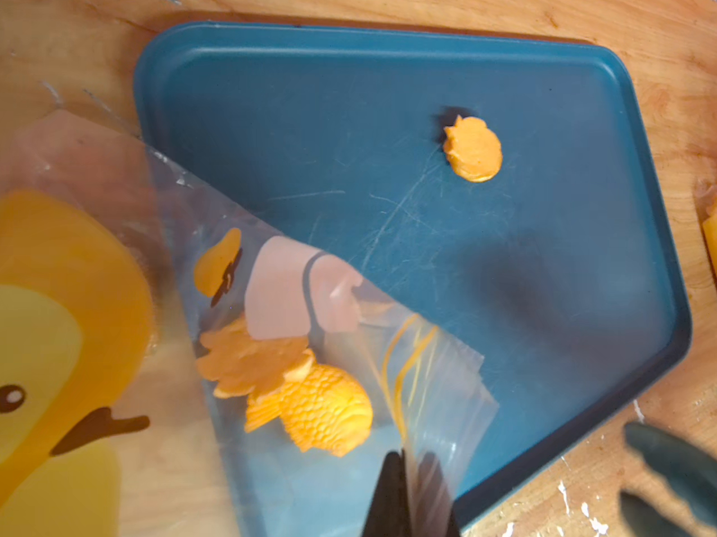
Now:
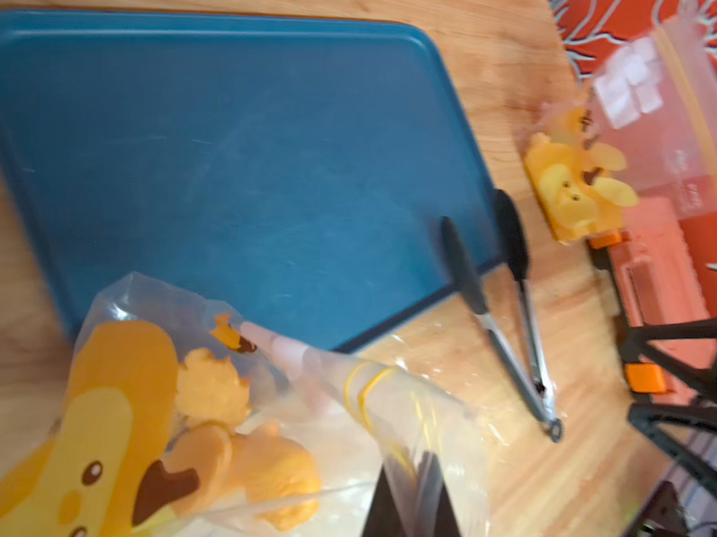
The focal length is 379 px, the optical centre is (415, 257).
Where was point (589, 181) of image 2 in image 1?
out of view
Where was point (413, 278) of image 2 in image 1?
[582, 379]
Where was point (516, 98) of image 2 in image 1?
[699, 141]
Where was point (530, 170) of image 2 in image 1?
[711, 237]
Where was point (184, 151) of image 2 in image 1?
[359, 209]
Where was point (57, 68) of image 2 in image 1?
[233, 98]
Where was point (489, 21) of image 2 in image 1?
[677, 41]
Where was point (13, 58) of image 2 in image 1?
[188, 84]
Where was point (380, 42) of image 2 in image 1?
[569, 67]
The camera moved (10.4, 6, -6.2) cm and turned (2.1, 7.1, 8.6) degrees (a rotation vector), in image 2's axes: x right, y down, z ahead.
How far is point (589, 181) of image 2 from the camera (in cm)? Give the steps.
In image 1: out of view, so can't triangulate
Depth by eye ≈ 46.0 cm
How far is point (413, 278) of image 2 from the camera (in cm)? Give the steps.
In image 1: (582, 379)
Lens distortion: small, but non-square pixels can throw off triangulation
Depth by eye ≈ 35.5 cm
